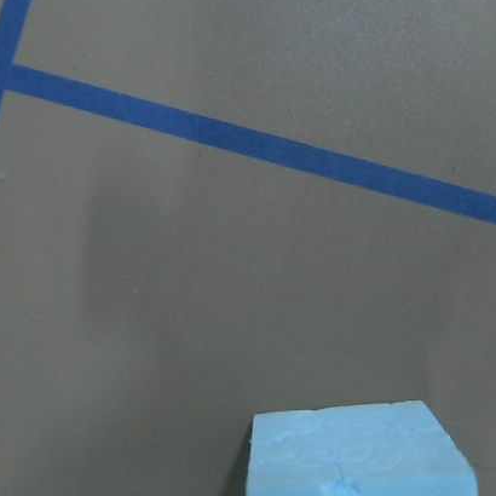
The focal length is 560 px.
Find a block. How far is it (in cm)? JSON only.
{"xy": [380, 448], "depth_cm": 17.0}
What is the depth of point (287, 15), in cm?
20.6
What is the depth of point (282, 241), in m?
0.205
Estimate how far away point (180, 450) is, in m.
0.205
